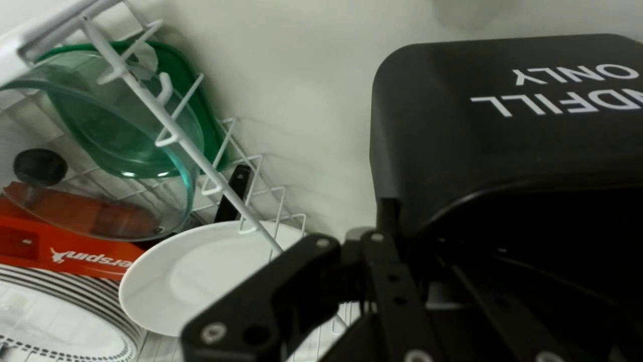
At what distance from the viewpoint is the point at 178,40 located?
275 mm

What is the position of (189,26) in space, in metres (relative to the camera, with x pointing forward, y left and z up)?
(0.267, 0.098, 0.112)

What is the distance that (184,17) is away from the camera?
263 mm

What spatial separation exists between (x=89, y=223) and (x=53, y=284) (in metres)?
0.11

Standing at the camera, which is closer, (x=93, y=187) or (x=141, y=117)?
(x=141, y=117)

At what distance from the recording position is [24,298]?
0.45 m

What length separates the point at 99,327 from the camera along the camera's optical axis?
1.591 ft

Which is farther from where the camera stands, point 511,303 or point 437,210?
point 437,210

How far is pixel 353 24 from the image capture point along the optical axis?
257mm

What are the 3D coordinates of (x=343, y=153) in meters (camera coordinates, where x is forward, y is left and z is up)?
(0.341, -0.017, 0.027)

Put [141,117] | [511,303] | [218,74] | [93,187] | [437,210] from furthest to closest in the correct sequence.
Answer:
[93,187]
[218,74]
[141,117]
[437,210]
[511,303]

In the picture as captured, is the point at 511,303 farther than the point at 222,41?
No

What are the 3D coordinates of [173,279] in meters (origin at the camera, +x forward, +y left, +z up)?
(0.424, 0.174, -0.113)

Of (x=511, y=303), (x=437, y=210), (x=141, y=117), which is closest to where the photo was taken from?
(x=511, y=303)

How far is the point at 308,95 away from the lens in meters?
0.30

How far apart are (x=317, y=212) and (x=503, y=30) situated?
242 mm

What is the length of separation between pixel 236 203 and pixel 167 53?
12.1 cm

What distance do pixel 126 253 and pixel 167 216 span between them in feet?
0.17

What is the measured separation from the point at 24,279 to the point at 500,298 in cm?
47.6

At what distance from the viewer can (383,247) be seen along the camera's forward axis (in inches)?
4.62

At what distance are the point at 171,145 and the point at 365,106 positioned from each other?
0.499ft

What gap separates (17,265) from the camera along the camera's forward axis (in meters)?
0.38

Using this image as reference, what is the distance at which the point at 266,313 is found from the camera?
0.09m
